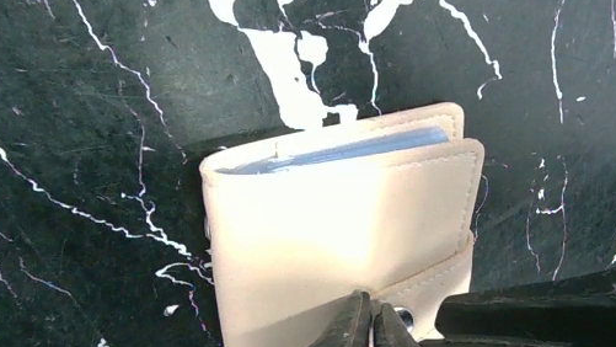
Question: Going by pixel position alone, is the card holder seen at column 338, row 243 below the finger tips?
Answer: no

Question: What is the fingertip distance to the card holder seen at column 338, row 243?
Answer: 2.4 centimetres

